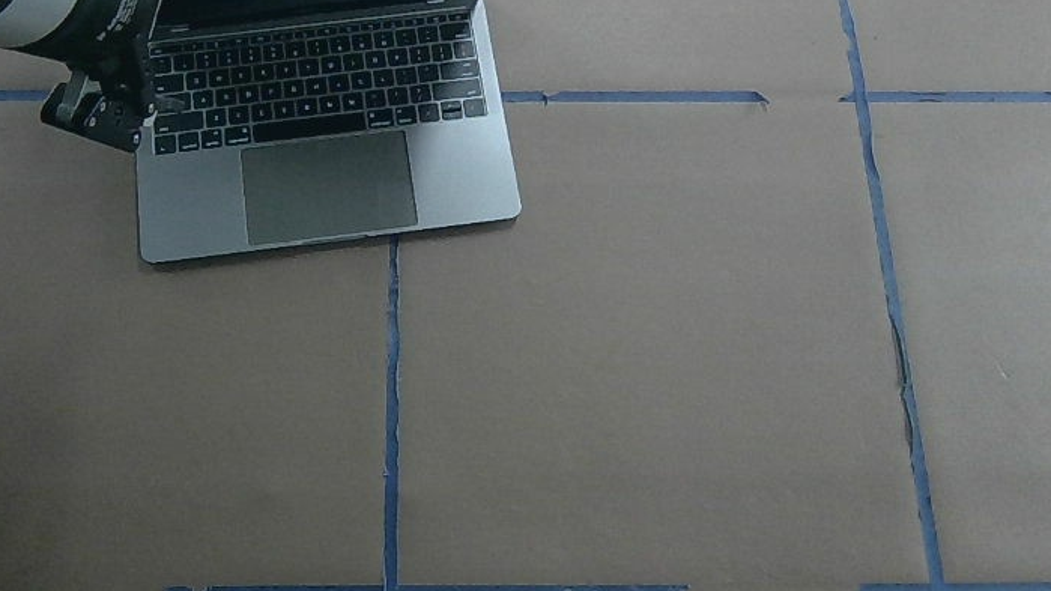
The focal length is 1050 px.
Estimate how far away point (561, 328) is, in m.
0.825
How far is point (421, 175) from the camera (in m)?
0.865
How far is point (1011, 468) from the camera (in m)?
0.792
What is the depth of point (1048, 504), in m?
0.789
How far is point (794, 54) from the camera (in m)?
0.917
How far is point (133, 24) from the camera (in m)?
0.560
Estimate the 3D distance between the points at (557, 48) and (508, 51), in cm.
4.2
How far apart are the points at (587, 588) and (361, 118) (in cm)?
40.9
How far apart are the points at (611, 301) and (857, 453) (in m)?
0.214
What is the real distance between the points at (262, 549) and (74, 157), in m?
0.358
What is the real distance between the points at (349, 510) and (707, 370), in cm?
29.5
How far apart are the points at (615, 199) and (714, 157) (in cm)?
9.6
